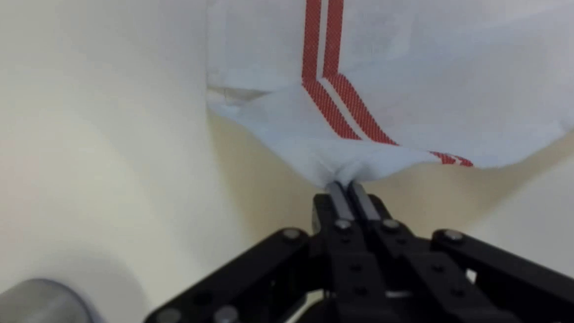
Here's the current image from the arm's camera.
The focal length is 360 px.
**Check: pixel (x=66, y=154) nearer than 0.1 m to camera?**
Nope.

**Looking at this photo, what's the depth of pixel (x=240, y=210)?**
0.266 m.

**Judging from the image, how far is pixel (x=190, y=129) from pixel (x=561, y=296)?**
0.225 m.

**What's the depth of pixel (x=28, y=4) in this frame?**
0.261 m.

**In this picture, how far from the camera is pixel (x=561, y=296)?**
0.097 m.

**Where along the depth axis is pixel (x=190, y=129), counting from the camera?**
0.261 m.

